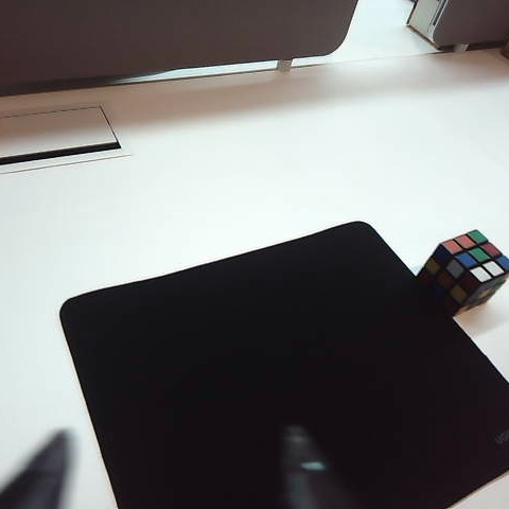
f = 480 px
The cube @ (466, 269) is roughly 7.5 centimetres across.
